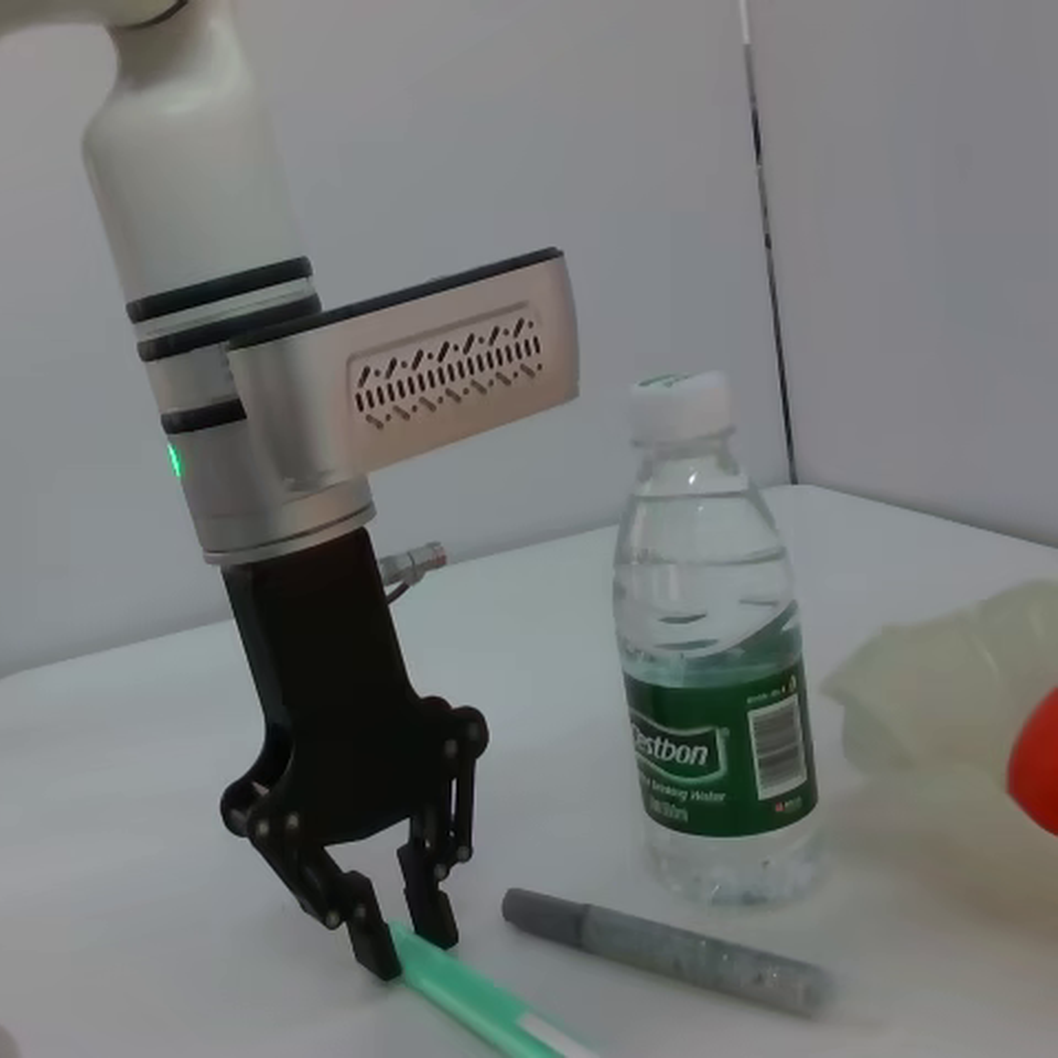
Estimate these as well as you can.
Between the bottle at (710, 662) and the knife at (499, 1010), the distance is 13 centimetres.
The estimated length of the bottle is 18 centimetres.
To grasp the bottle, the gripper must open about 6 centimetres.
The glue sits 42 centimetres from the camera.
